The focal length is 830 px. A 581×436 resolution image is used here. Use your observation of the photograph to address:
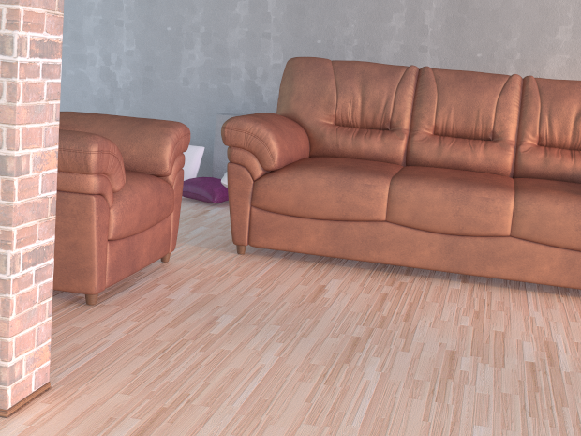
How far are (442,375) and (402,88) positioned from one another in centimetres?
214

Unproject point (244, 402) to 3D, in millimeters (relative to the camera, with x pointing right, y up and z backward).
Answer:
(-125, -505, -2315)

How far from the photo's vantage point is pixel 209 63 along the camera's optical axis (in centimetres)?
566

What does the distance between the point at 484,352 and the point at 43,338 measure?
1.46 m

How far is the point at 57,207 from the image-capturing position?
2949 mm

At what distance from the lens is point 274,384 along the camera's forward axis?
8.04 feet

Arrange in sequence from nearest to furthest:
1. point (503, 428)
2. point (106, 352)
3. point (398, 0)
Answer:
point (503, 428) → point (106, 352) → point (398, 0)

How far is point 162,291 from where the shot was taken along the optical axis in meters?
3.31

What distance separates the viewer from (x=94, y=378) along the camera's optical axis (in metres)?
2.42

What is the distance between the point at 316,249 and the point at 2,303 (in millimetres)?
1959

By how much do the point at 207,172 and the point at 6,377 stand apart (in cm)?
374

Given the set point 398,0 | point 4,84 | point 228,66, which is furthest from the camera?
point 228,66

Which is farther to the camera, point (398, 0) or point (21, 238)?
point (398, 0)

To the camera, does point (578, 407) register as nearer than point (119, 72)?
Yes

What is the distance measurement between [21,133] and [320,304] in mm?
1564

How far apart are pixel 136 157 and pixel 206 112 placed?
7.32ft

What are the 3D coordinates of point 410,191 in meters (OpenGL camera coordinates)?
(0.54, 0.12, -3.71)

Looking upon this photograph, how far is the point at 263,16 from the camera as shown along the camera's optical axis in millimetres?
5512

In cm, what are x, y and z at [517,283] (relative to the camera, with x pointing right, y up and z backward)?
(106, -31, -383)

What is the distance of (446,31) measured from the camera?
5238 millimetres

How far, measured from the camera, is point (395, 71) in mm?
4449

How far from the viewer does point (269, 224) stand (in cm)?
390

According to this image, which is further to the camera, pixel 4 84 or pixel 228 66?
pixel 228 66
